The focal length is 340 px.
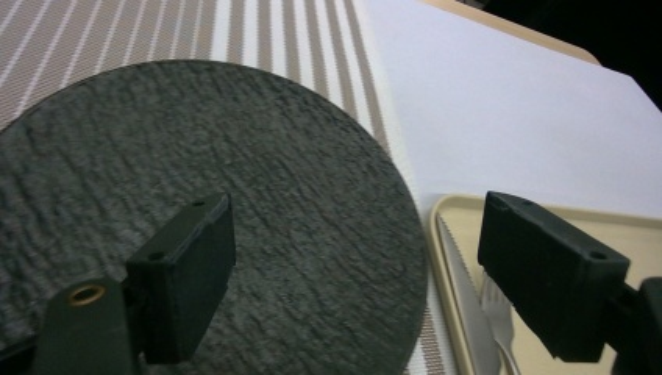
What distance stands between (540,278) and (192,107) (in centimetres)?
18.9

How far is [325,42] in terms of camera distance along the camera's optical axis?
1.017 feet

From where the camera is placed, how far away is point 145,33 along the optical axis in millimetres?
236

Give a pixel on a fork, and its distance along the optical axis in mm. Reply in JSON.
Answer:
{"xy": [495, 305], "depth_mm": 219}

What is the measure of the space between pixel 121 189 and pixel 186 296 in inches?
4.74

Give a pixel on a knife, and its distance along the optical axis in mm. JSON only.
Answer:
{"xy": [461, 274], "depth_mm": 222}

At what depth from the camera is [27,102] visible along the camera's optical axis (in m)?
0.180

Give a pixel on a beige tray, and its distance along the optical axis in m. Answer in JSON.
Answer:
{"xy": [447, 211], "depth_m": 0.248}

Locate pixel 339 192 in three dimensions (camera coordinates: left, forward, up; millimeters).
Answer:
(-5, 205, -3)

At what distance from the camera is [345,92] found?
281 millimetres

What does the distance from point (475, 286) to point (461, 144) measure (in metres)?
0.133

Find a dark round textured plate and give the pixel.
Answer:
[234, 196]

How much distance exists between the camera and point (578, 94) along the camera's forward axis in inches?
18.61

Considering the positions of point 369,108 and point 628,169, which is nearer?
point 369,108

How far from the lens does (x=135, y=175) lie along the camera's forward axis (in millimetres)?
168

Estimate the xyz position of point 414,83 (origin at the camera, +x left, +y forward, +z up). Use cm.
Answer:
(-8.1, 32.8, 10.1)

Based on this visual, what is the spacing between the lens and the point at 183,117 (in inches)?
7.61

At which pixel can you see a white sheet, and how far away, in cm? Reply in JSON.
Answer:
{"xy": [508, 117], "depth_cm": 36.1}

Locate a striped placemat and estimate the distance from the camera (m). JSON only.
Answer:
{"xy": [234, 32], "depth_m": 0.271}

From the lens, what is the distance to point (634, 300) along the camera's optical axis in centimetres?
6.3

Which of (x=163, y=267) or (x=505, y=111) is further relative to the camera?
(x=505, y=111)

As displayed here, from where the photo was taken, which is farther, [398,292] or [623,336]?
[398,292]

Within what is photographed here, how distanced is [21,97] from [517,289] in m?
0.245
